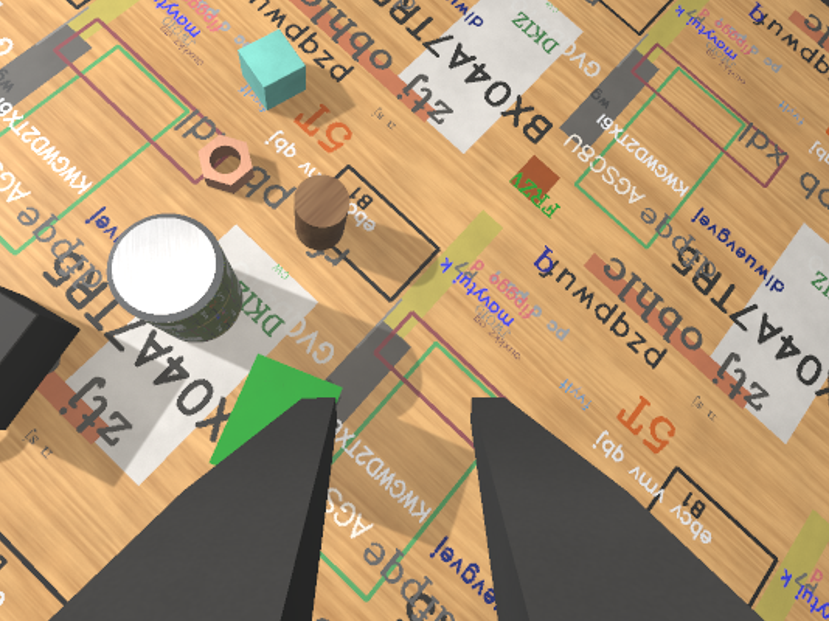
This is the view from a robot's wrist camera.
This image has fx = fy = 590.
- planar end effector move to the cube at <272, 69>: 104 mm left, 41 mm up
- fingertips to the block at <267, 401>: 265 mm
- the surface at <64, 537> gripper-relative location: 232 mm left, 258 mm down, 210 mm forward
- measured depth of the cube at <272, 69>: 477 mm
